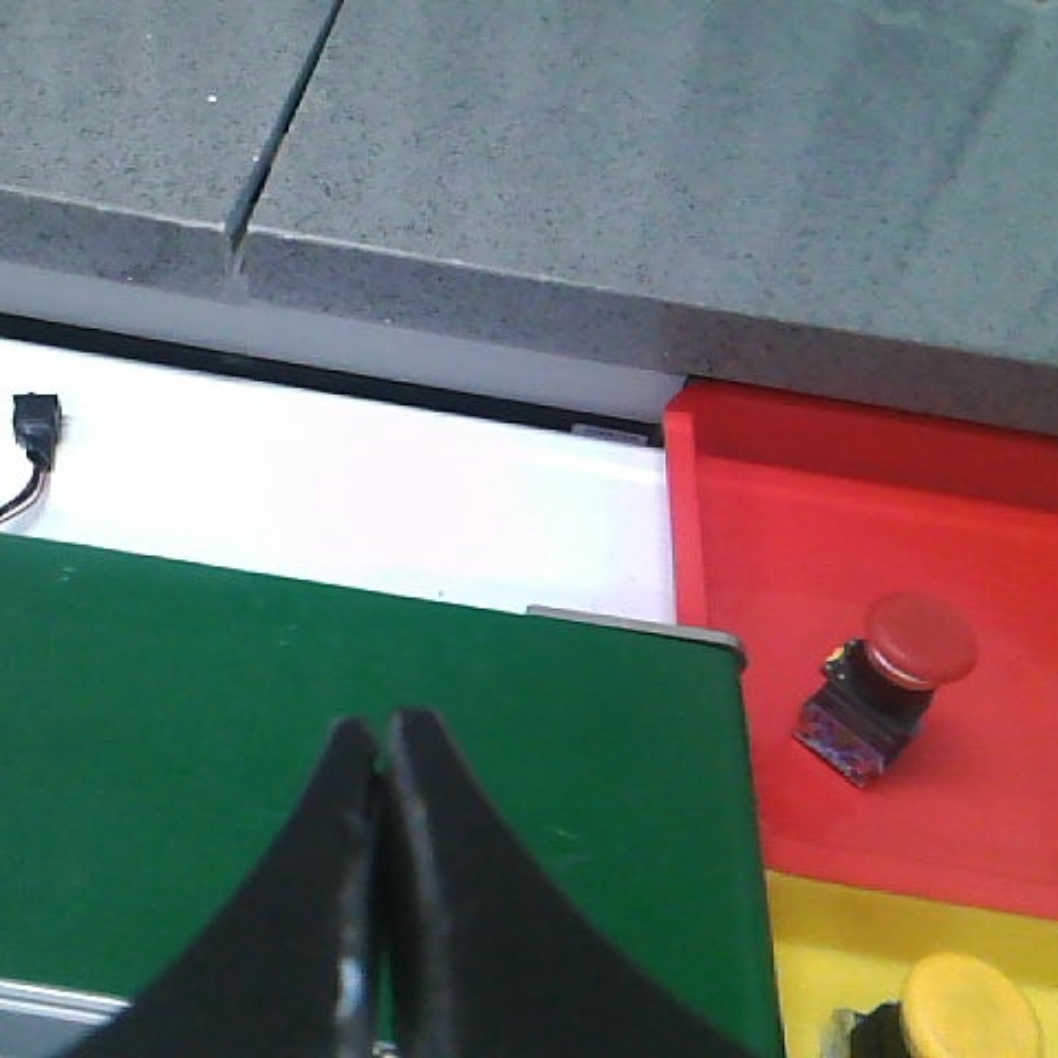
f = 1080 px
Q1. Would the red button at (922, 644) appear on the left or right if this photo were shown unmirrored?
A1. right

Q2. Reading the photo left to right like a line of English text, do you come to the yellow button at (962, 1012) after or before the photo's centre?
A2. after

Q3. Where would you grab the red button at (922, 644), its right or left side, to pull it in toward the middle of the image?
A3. left

